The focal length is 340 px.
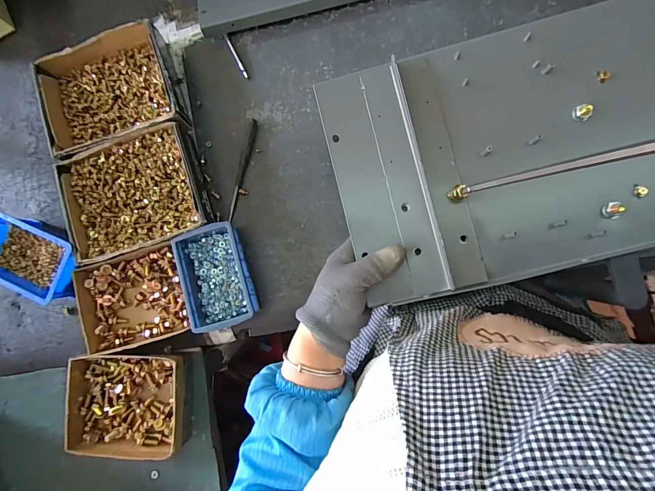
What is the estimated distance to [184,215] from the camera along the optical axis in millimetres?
535

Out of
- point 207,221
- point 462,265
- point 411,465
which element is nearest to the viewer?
point 411,465

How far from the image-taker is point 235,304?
20.48 inches

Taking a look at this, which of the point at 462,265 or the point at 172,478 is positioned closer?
the point at 462,265

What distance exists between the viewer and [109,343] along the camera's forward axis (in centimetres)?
52.8

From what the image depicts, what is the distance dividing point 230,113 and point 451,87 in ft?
1.179

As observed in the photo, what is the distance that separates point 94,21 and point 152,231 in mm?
419

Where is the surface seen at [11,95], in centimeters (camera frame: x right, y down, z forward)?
(-58.6, -27.8, 62.7)

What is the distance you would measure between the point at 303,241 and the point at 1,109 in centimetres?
62.7

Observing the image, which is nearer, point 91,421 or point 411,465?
point 411,465

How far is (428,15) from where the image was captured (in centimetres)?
54.7

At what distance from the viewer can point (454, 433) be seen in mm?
188

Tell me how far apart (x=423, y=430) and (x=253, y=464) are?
0.212 meters

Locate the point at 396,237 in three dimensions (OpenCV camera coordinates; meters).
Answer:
(0.072, -0.008, 0.352)

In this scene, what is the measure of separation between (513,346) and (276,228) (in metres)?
0.374

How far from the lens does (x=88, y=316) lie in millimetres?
526

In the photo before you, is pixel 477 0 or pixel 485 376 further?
pixel 477 0

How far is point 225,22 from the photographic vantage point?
548 mm

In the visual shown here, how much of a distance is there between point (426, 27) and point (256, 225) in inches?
16.52

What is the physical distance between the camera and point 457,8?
546 millimetres

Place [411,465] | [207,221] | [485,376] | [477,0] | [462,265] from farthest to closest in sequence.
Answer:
[477,0]
[207,221]
[462,265]
[485,376]
[411,465]

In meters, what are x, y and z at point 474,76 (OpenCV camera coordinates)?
(0.154, -0.177, 0.355)

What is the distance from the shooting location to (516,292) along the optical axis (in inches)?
14.71
